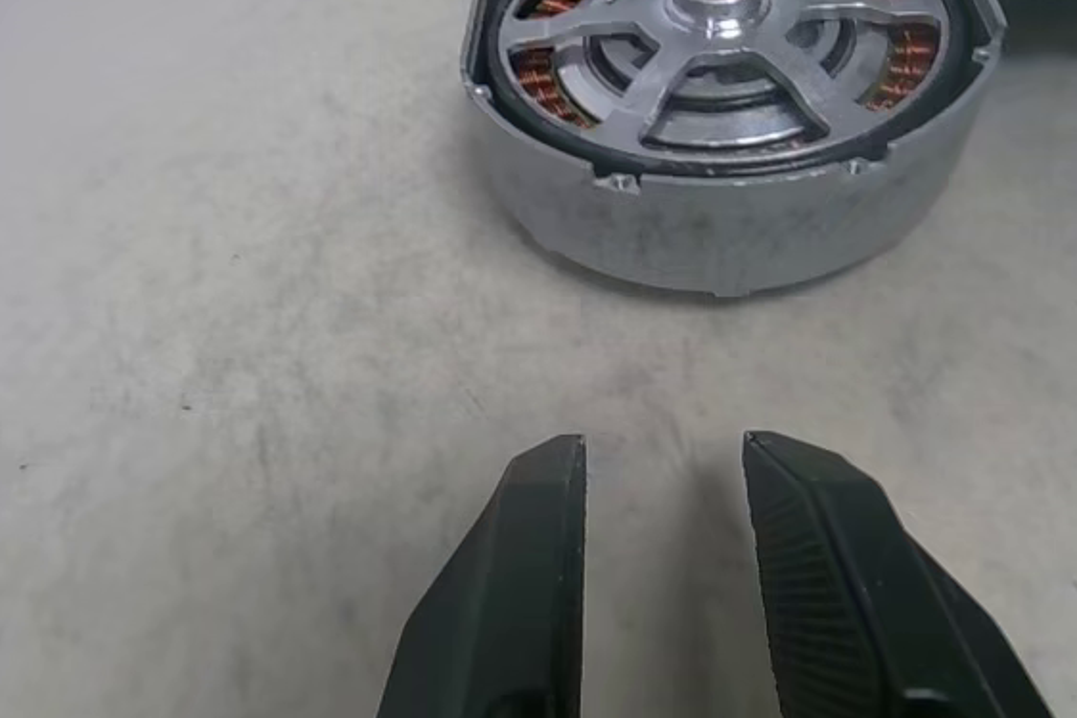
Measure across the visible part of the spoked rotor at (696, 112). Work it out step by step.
Real size: about 6.8 cm
Edges: (481, 112), (976, 112)
Apparent size = 976 - 481 = 495 px
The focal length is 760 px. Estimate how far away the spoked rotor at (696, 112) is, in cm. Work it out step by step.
Distance from the camera = focal length * real size / apparent size = 760 * 6.8 / 495 = 10.4 cm
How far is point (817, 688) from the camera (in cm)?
7.0
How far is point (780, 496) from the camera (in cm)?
8.4
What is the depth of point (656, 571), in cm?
9.1
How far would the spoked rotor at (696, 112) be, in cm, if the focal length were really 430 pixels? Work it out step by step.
Distance from the camera = focal length * real size / apparent size = 430 * 6.8 / 495 = 5.9 cm
